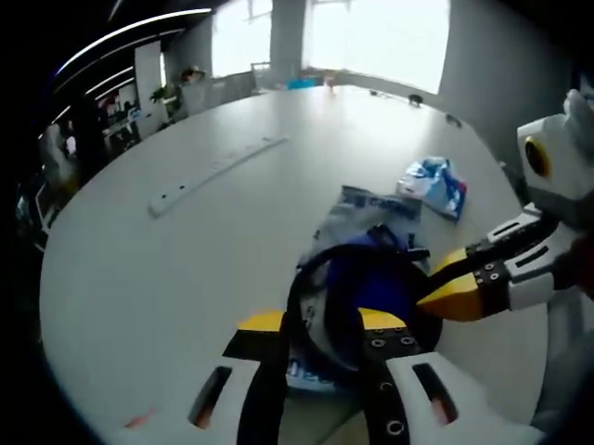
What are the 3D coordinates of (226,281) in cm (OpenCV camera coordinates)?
(-7.9, 4.7, 15.7)

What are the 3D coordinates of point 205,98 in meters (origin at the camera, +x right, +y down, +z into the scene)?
(-0.796, -0.928, 1.016)

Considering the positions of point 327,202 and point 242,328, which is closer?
point 242,328

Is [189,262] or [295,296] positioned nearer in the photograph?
[295,296]

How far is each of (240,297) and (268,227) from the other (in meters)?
0.081

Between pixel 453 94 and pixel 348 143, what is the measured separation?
77.99 inches

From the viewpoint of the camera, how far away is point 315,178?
272mm

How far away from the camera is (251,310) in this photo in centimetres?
14.2

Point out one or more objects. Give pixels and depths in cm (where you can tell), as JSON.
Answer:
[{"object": "clear plastic bag", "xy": [371, 209]}, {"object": "black cable", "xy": [294, 300]}, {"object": "white table", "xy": [186, 269], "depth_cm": 16.0}, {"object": "long white strip", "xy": [218, 171], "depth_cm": 27.9}]

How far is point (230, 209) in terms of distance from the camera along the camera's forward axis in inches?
8.69

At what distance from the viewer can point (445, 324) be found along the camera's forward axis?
133 millimetres

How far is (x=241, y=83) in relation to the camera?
120.1 centimetres

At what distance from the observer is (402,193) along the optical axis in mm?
261

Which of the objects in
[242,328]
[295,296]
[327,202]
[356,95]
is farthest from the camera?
[356,95]

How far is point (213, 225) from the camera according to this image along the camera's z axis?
7.92 inches

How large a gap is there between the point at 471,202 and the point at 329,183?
0.257 metres

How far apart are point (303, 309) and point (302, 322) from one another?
13mm

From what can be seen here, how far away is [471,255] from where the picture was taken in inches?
4.63
